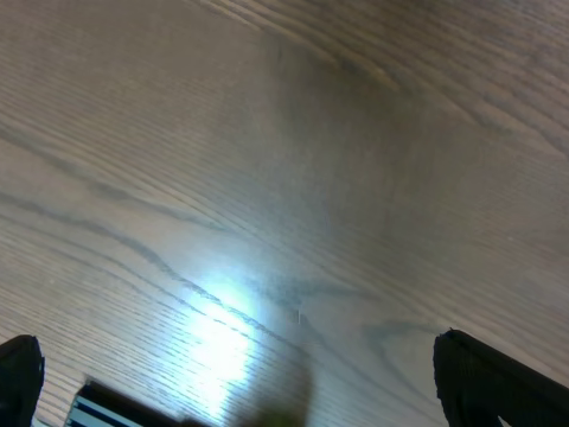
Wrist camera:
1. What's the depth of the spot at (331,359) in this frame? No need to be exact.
0.37m
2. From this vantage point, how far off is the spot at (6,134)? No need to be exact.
0.35m
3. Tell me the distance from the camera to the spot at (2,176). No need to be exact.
0.35m
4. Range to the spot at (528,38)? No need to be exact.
0.36m
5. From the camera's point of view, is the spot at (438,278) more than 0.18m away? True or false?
true
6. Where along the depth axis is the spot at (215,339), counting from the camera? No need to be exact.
0.37m
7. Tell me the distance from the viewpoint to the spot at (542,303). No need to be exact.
0.37m
